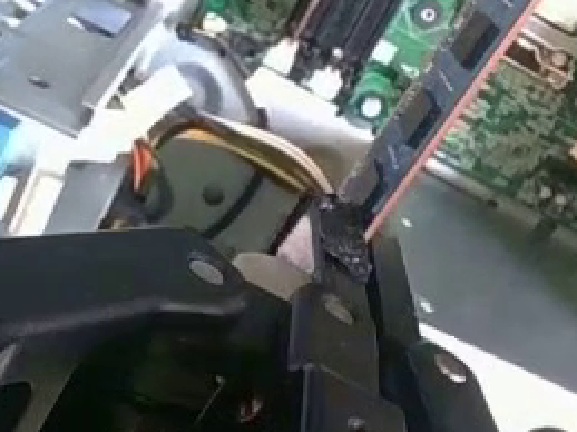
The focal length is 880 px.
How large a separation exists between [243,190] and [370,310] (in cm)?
26.5

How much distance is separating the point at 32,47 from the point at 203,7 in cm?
10.6

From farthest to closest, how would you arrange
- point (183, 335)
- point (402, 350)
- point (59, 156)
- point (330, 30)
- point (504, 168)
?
point (504, 168) → point (330, 30) → point (59, 156) → point (402, 350) → point (183, 335)

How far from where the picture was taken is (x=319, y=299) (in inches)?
4.83

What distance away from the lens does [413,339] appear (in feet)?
0.43

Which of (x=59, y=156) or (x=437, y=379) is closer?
(x=437, y=379)

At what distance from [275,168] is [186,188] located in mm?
45

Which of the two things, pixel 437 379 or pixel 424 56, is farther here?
pixel 424 56

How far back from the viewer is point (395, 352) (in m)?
0.13

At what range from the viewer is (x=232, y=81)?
1.248 ft

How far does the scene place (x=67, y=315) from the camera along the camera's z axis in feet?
0.29

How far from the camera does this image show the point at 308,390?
0.305ft

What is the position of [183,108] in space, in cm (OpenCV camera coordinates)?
(-4.3, -4.4, 37.4)

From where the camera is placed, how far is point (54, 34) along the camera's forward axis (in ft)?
0.94

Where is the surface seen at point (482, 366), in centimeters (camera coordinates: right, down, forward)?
(5.8, 4.5, 25.8)

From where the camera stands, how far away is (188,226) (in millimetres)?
407

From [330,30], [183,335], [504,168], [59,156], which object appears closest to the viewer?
[183,335]

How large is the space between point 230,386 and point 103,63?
0.19 m

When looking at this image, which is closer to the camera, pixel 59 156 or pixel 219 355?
pixel 219 355

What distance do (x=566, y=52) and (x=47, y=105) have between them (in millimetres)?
217

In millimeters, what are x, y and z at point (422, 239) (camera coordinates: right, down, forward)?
(48, 9, 316)

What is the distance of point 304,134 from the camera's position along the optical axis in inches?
15.30

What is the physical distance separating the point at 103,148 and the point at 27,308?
7.00 inches
